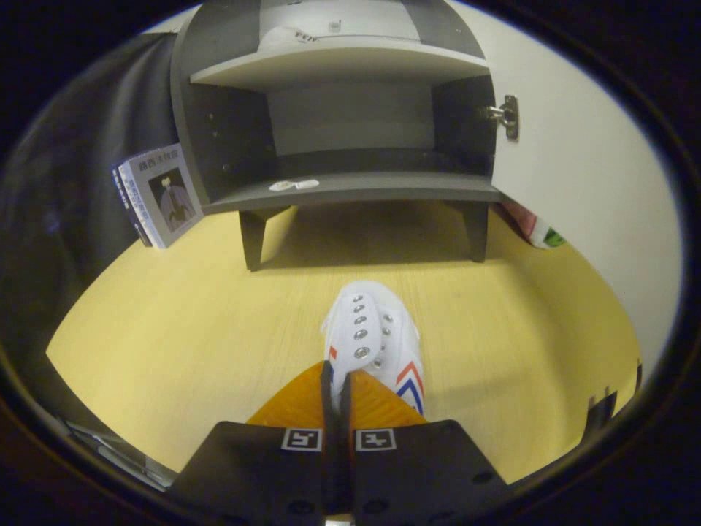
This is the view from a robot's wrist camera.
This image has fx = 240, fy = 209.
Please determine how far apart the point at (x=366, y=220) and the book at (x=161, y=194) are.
476 millimetres
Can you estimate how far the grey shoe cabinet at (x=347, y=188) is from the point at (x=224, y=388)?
275 millimetres
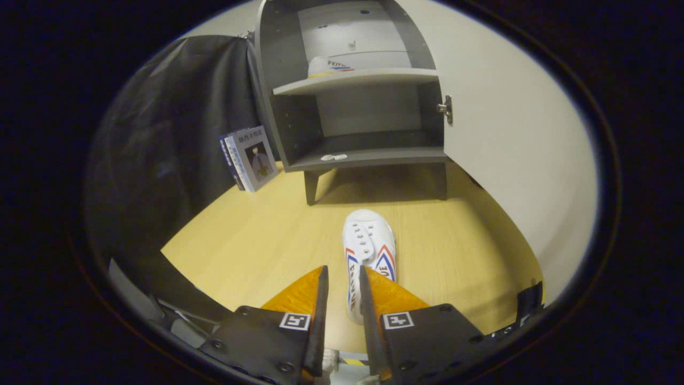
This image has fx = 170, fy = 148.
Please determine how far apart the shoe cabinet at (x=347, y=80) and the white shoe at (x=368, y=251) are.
379 millimetres
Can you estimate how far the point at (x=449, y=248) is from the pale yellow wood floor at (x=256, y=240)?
411 millimetres
